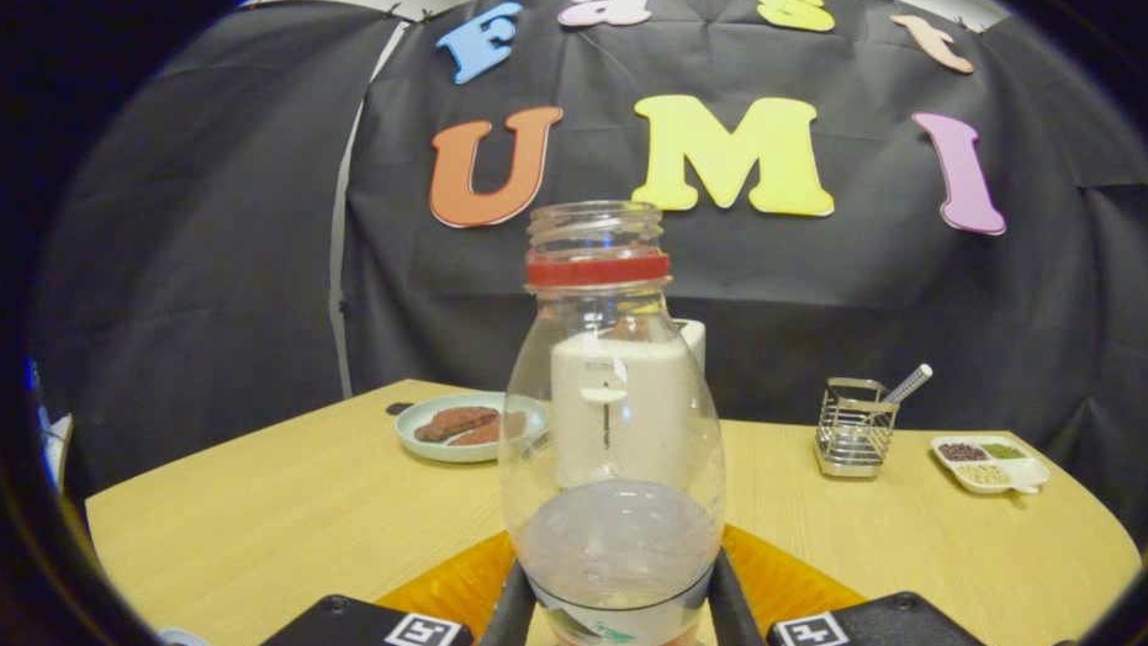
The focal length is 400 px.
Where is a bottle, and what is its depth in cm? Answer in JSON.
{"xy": [610, 471], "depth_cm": 9.0}
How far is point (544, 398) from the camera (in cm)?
9.3
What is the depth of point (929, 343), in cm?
51.0
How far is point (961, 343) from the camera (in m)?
0.489
